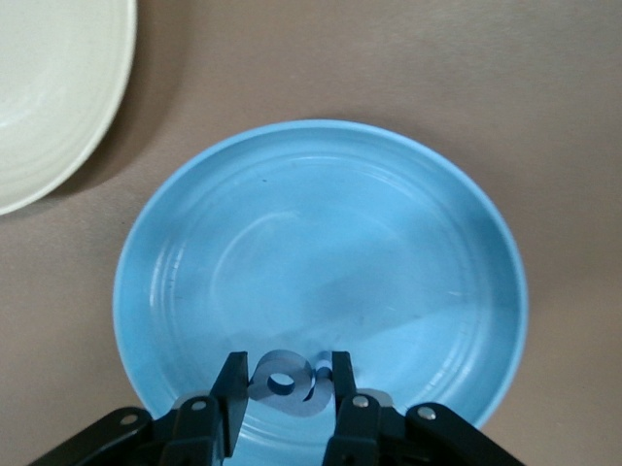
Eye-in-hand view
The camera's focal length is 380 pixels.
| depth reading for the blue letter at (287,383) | 158 millimeters |
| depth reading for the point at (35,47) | 172 millimeters |
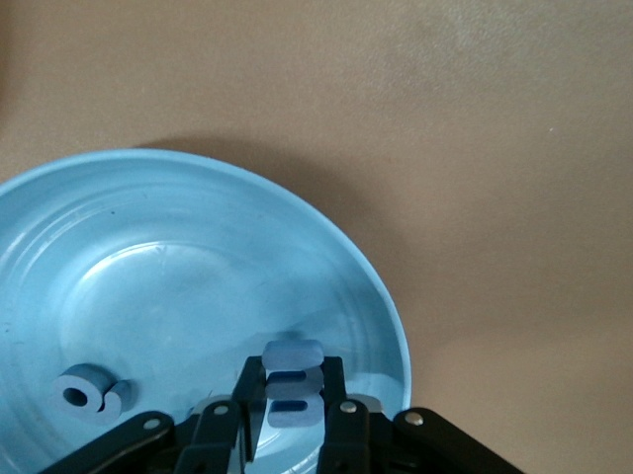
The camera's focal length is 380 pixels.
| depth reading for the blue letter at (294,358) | 146 millimeters |
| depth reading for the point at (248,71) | 147 millimeters |
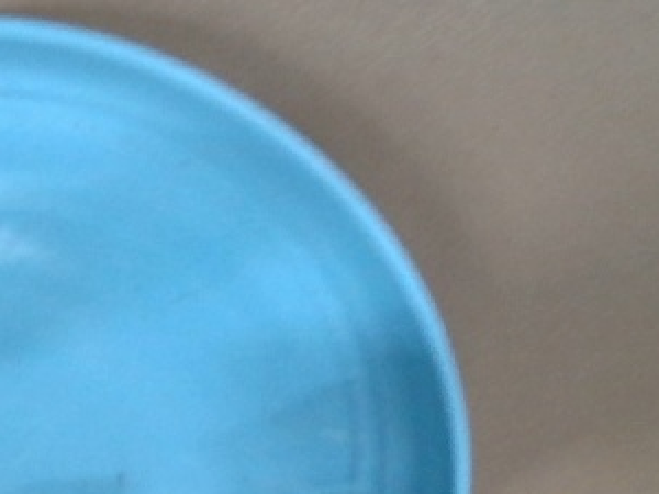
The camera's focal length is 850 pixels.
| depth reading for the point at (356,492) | 194 millimeters |
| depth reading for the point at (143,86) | 161 millimeters |
